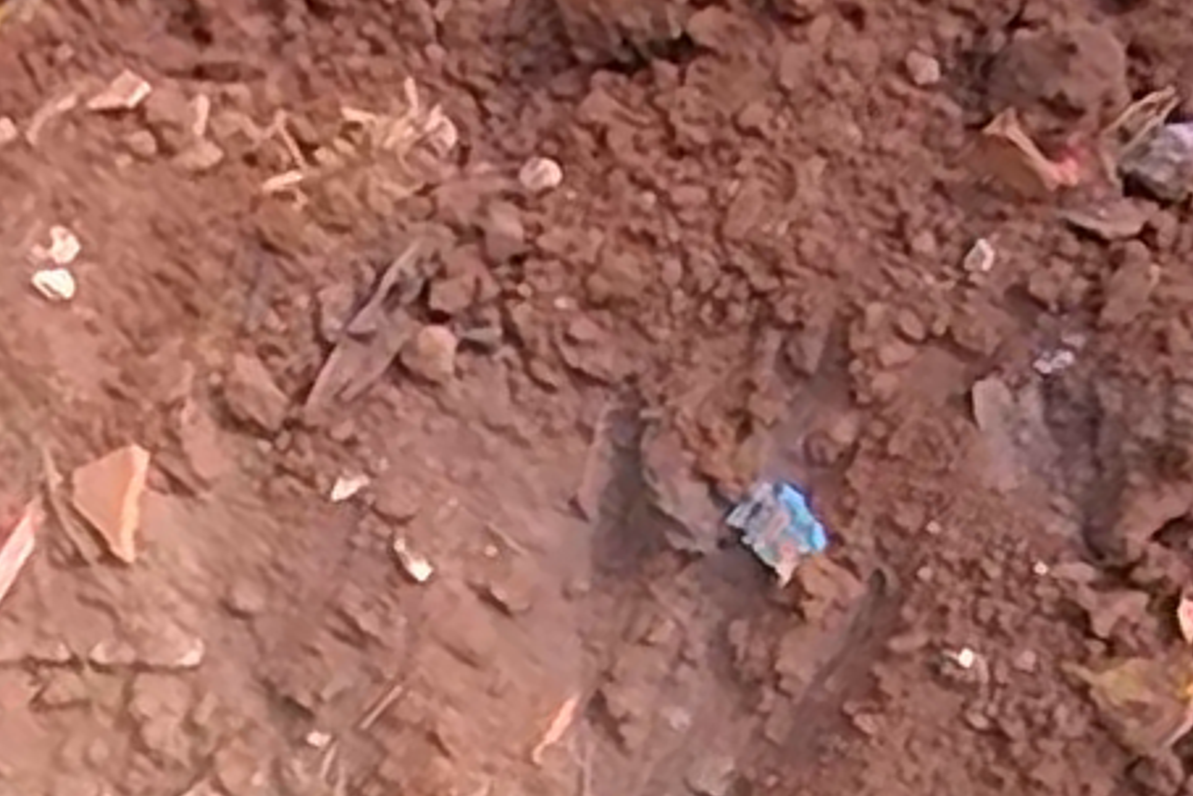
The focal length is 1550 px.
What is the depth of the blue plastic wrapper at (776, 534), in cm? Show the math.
Edges: (756, 483), (819, 556)
Real size: about 4.3 cm
Size in the image = sqrt((819 - 756)^2 + (556 - 483)^2) = 96 px
Depth = focal length * real size / size in the image = 1550 * 4.3 / 96 = 69.4 cm
